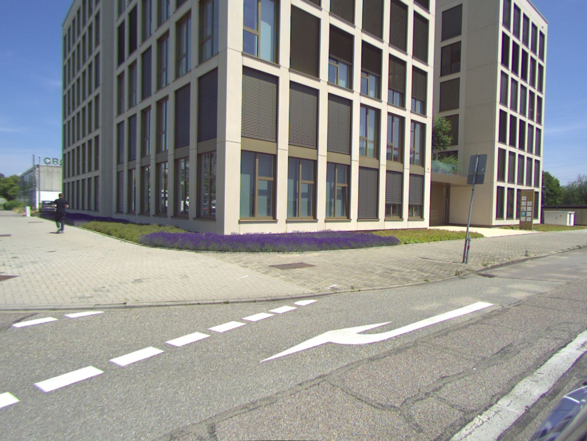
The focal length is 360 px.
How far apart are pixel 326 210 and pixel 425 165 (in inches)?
414

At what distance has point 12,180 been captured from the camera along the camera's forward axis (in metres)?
71.6

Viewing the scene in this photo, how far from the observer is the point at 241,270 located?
9.17 metres

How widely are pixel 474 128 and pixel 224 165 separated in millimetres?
29423

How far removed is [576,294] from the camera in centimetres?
755

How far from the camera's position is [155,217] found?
21.1 meters

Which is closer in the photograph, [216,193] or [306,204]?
[216,193]

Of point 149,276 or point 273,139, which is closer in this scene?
point 149,276

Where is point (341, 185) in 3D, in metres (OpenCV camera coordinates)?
(2.69, -1.89, 20.67)

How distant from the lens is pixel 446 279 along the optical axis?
9.61 meters

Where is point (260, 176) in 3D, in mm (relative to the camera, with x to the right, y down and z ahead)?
(-1518, -1937, 16741)

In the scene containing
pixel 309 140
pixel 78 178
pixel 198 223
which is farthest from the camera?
pixel 78 178

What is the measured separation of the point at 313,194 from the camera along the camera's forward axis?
62.5 ft

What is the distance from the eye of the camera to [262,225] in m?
16.6

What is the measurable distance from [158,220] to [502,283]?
1749 cm

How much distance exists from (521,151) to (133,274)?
4121cm

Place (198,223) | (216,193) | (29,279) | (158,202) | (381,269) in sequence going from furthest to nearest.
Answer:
(158,202)
(198,223)
(216,193)
(381,269)
(29,279)

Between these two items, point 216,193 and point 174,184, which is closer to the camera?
point 216,193

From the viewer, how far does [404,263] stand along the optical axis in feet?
38.4

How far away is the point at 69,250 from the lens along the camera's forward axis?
11.4 meters

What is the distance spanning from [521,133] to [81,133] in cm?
4520

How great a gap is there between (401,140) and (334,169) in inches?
269

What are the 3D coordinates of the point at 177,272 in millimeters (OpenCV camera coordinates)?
(-2785, 1206, 8699)
